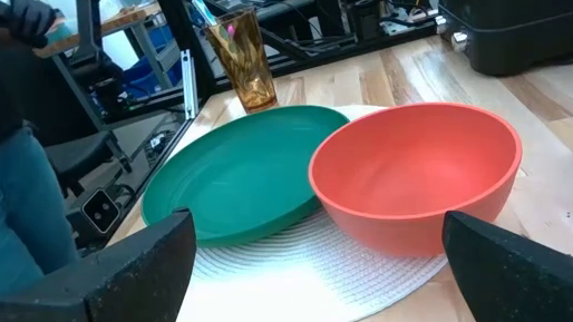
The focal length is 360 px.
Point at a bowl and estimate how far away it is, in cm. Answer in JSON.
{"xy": [419, 162], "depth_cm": 33.2}
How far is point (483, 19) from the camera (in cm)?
44.6
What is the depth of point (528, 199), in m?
0.290
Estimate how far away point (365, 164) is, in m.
0.335
